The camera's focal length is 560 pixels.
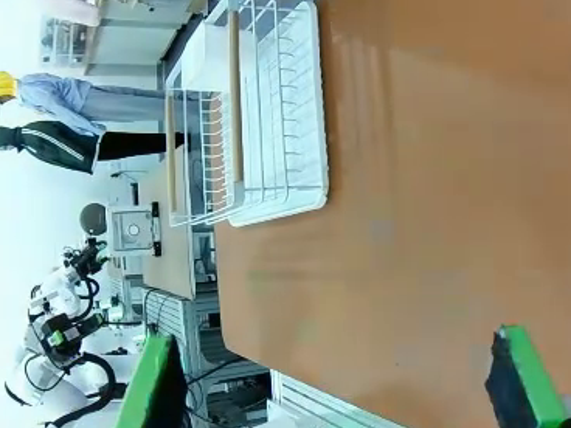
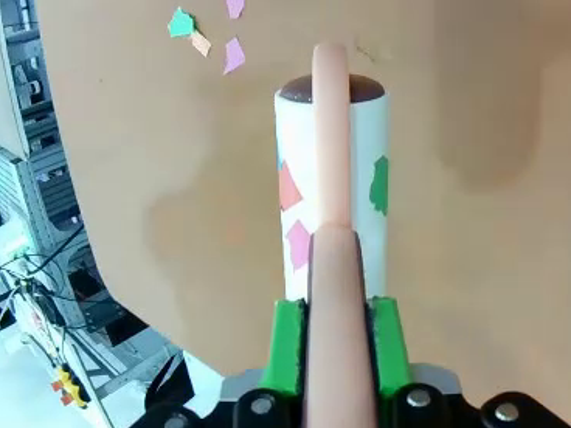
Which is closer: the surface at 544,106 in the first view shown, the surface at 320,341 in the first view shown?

surface at 544,106 in the first view shown

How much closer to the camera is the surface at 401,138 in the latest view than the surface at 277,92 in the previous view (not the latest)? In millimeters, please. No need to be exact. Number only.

629

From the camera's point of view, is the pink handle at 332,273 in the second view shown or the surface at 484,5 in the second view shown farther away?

surface at 484,5 in the second view shown

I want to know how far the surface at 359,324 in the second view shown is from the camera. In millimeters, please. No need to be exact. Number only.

141

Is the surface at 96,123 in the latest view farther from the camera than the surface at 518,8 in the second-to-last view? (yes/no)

yes

